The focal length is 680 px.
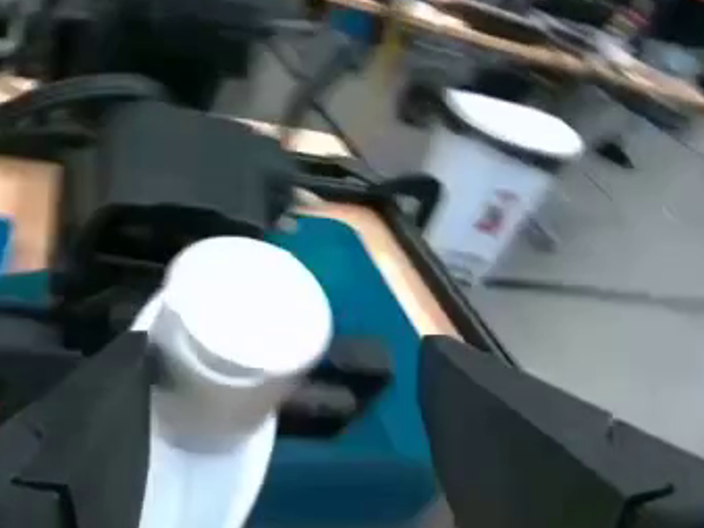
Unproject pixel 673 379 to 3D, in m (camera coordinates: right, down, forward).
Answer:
(1.095, 0.399, 2.568)

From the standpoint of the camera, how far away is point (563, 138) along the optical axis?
2.326 m

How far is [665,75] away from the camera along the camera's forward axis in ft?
9.574

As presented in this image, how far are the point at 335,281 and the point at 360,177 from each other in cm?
23.2

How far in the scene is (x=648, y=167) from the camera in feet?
15.465

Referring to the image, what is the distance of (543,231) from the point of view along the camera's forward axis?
319.7 centimetres

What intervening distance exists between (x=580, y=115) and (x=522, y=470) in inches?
123.33

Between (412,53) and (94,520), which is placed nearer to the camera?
(94,520)

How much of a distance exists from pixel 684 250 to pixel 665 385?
1393 millimetres

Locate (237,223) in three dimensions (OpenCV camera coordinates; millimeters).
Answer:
(-31, -11, 175)

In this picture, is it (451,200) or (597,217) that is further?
(597,217)

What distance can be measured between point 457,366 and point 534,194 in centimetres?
234.7

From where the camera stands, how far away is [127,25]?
20.4cm

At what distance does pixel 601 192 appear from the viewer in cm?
399.3

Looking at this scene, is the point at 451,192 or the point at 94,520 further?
the point at 451,192

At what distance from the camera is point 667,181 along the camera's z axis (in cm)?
459.6

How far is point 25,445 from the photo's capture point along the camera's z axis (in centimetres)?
6.3

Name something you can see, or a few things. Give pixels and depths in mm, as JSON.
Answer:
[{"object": "white cap", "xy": [235, 310], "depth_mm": 104}]
